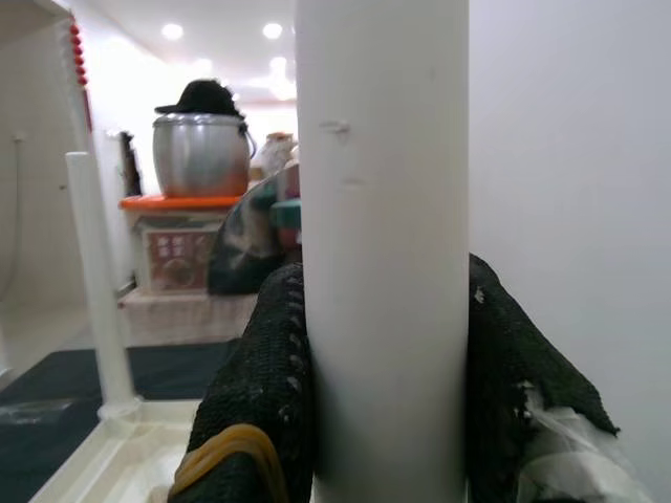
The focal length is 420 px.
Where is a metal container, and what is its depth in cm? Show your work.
Pixel: (201, 149)
Edges: (154, 155), (249, 155)
Apparent size = 249 − 154 = 95 px
Real size ≈ 25.8 cm
Depth = focal length × real size / apparent size = 420 × 25.8 / 95 = 114.1 cm
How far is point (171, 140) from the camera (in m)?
1.14
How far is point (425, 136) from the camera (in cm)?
5.9
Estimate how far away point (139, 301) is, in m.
1.16
